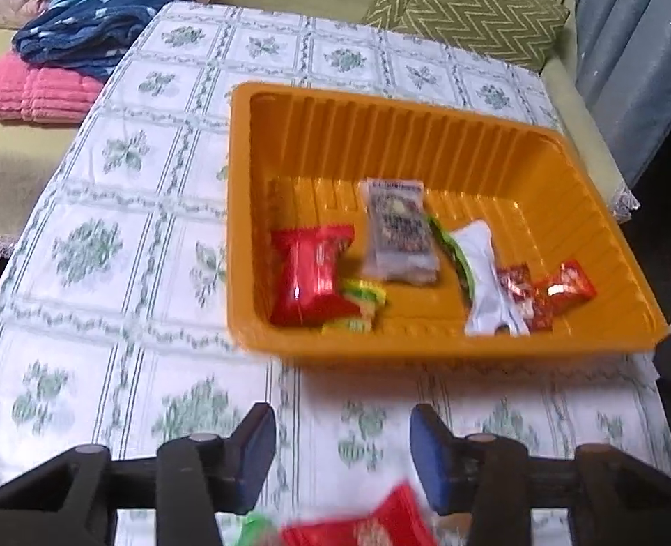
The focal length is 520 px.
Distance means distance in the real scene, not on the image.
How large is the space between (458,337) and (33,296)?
0.795 ft

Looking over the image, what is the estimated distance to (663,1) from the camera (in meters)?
0.81

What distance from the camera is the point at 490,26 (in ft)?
3.34

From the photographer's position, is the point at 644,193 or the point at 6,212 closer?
the point at 6,212

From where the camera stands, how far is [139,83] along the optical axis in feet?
1.39

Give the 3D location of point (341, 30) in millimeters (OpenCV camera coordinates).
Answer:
(6, -287, 568)

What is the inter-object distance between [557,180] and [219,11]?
0.42 m

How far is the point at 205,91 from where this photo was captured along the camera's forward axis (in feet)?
1.43

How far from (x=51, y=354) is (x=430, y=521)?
0.22 m

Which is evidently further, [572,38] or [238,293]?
[572,38]

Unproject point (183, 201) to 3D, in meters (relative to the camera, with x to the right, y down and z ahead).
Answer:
(-0.105, -0.049, 0.347)

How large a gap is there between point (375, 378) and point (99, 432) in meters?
0.16

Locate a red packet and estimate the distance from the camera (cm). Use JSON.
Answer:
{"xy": [359, 535], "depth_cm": 21.2}

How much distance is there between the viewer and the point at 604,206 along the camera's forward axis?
13.92 inches

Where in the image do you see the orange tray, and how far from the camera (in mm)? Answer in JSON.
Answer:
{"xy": [429, 130], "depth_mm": 379}

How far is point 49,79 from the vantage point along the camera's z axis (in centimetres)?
81.7

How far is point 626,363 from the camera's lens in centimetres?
35.1

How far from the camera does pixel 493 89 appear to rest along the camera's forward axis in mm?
568

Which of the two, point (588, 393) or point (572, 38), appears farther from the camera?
point (572, 38)
